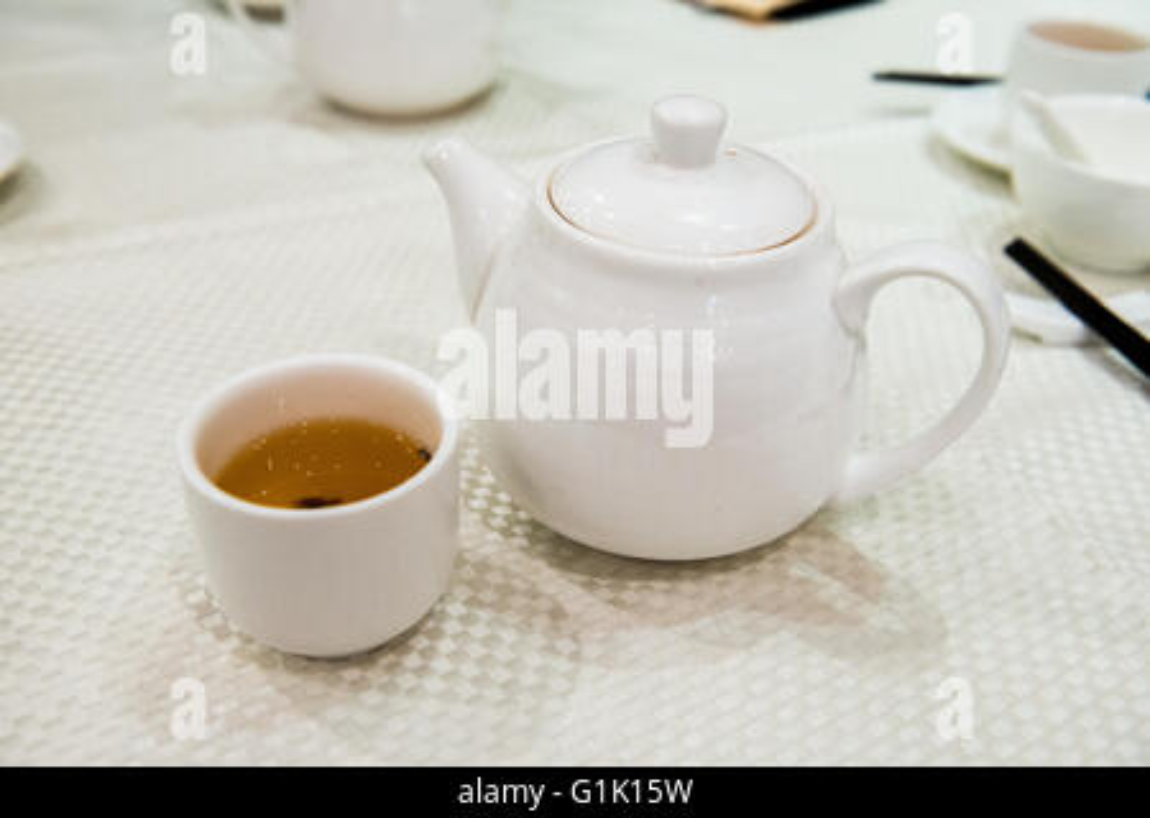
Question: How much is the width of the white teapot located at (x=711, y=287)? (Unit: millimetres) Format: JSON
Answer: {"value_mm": 173}

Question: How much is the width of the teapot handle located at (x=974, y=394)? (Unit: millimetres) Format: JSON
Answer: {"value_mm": 47}

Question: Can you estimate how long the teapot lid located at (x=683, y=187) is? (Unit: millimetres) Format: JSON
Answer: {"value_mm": 78}

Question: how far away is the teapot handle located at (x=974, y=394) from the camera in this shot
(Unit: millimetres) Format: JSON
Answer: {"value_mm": 472}

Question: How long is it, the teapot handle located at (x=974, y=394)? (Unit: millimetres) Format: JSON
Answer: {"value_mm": 71}

